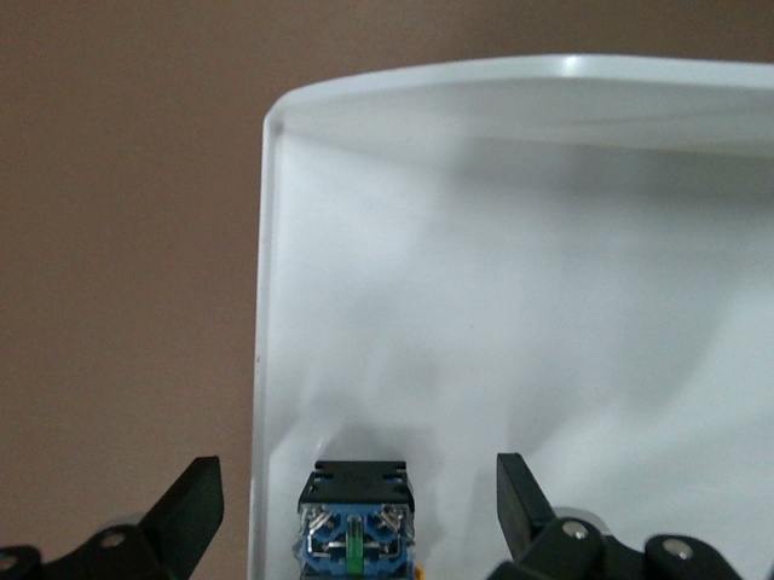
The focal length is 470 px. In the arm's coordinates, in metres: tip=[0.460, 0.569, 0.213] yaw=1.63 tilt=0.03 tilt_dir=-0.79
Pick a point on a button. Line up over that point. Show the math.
Button: pixel (354, 522)
Going straight down, the gripper lands at: (366, 413)
Error right in the image: about -0.003 m
Error up in the image: about -0.027 m
Image right, in the arm's axes = (cos(yaw), sin(yaw)) = (cos(1.63), sin(1.63)) = (-0.059, 0.998)
Image up, in the arm's axes = (-sin(yaw), cos(yaw)) = (-0.998, -0.059)
Move = error right * image right + error up * image up = -0.003 * (-0.059, 0.998) + (-0.027) * (-0.998, -0.059) = (0.027, -0.001) m
New position = tip + move = (0.460, 0.569) + (0.027, -0.001) = (0.487, 0.568) m
Length of the move = sqrt(0.027^2 + (-0.001)^2) = 0.027 m
Lined up already (within 0.02 m)? 0.027 >= 0.02, so no
